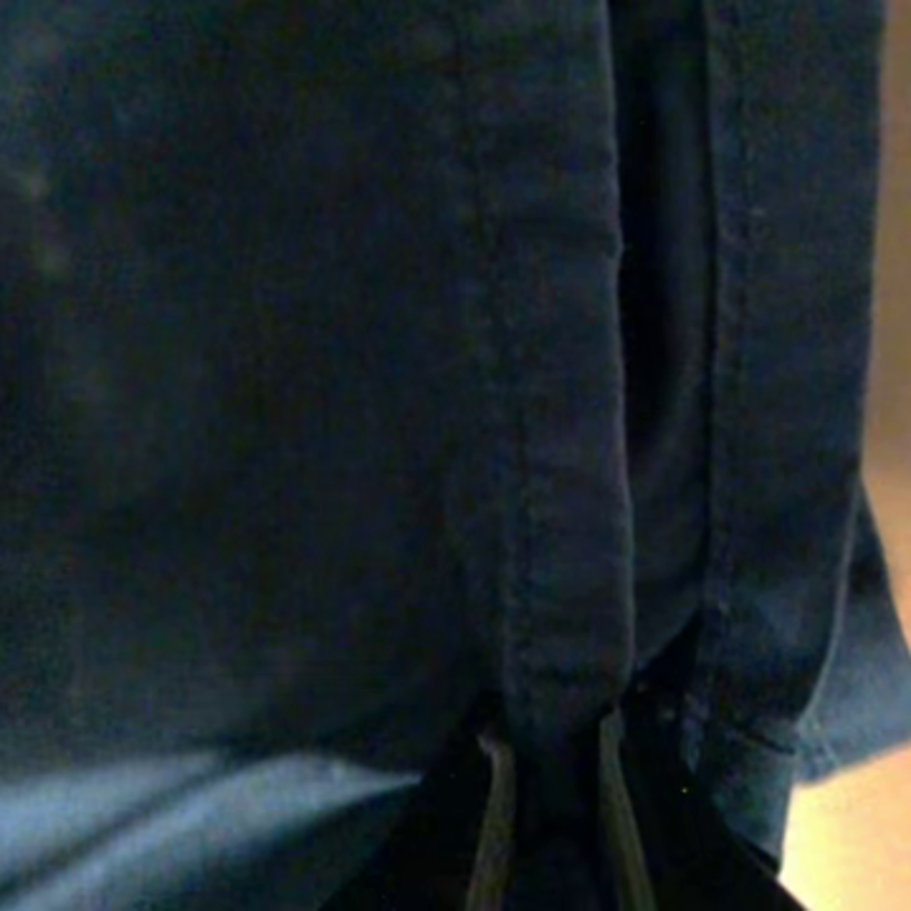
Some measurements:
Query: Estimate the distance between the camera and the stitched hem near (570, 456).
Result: 8.8 cm
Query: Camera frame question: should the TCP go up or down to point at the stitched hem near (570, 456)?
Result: up
